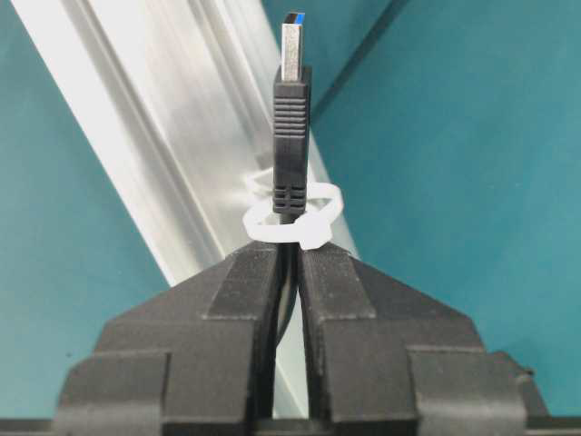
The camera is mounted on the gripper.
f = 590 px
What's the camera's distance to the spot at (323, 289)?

Along the camera's viewing axis, the spot at (323, 289) is 11 cm out.

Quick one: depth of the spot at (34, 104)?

Seen from the camera, the spot at (34, 104) lies at a depth of 19 cm.

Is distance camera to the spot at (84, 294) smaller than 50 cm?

yes

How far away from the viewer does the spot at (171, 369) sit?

In camera coordinates, the spot at (171, 369) has a depth of 8 cm.

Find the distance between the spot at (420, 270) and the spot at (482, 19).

The distance from the spot at (420, 270) to the spot at (482, 19) is 10 cm.

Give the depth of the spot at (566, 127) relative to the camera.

From where the picture was taken, the spot at (566, 127) is about 24 cm away.

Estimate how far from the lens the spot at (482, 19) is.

Looking through the camera, the spot at (482, 19) is about 21 cm away.

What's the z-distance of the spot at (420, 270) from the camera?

The spot at (420, 270) has a depth from the camera of 24 cm.

